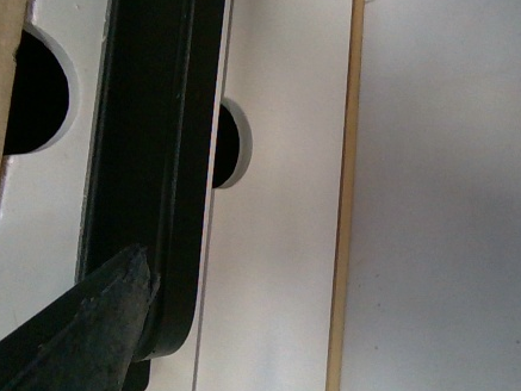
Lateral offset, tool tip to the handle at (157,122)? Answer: 5.1 cm to the left
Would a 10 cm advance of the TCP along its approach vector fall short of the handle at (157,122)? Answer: No
